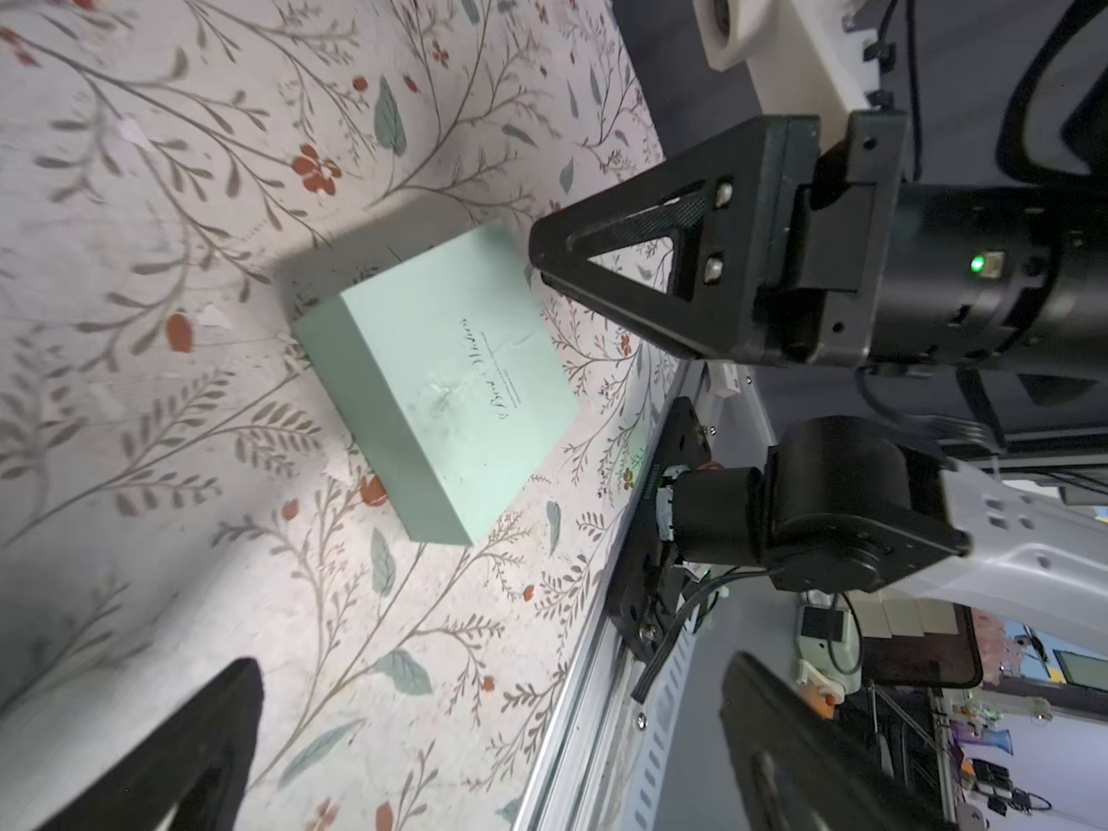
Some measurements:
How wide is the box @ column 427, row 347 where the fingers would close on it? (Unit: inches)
3.7 inches.
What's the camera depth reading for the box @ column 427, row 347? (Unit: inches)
6.3 inches.
